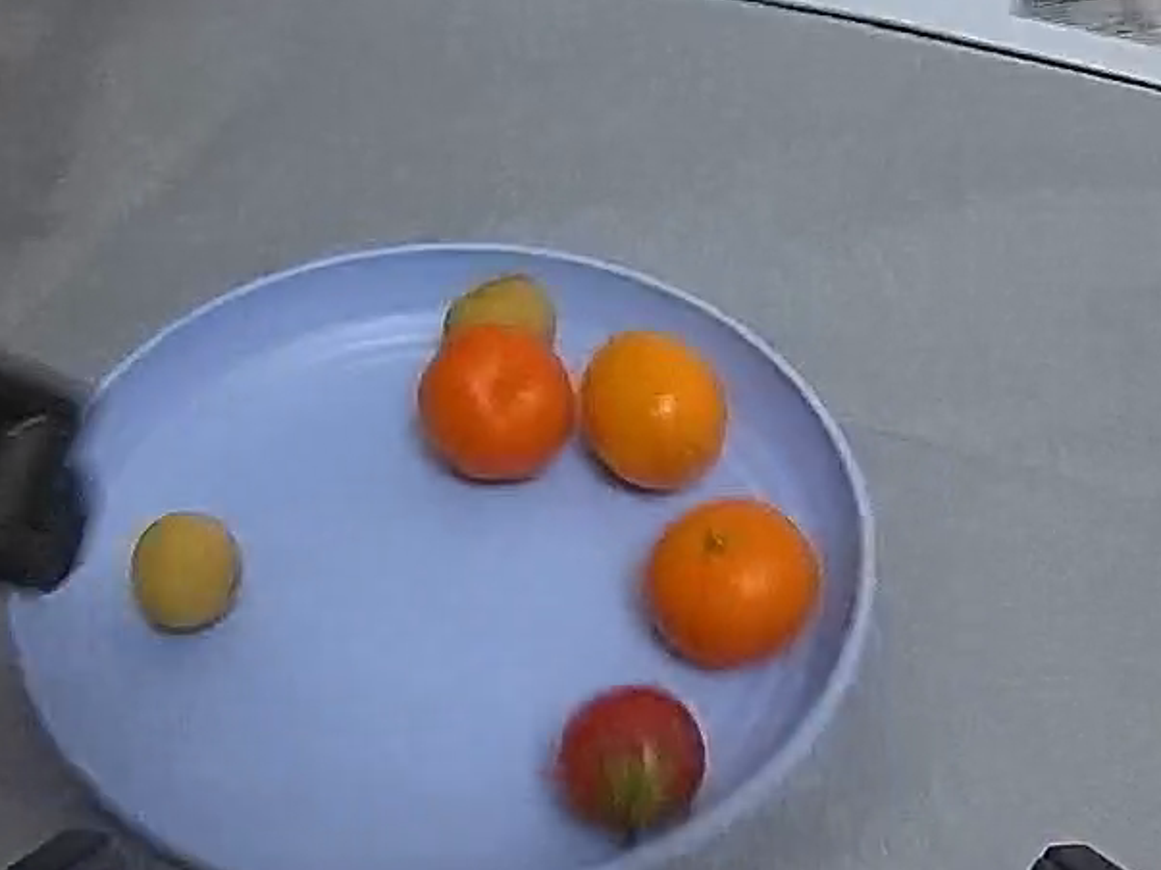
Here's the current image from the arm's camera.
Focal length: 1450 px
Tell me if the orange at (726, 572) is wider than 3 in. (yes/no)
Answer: No.
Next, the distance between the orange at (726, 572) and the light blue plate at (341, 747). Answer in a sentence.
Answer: As the crow flies, the orange at (726, 572) to the light blue plate at (341, 747) is 3.6 in.
